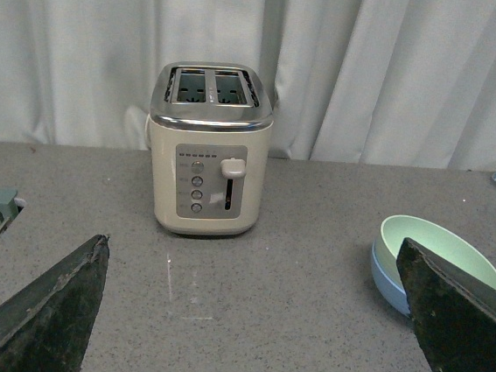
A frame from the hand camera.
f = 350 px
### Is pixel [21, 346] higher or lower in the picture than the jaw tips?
Lower

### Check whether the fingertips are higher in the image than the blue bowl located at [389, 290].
Yes

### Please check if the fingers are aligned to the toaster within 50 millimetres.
No

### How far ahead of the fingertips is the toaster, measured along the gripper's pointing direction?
297 millimetres

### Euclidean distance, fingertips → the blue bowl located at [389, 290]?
351 millimetres

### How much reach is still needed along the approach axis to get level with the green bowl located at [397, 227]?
270 millimetres

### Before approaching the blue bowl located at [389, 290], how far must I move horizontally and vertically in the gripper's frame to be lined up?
Right by 181 millimetres, then down by 228 millimetres

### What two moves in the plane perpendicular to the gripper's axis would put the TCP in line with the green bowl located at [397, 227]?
Right by 216 millimetres, then down by 198 millimetres

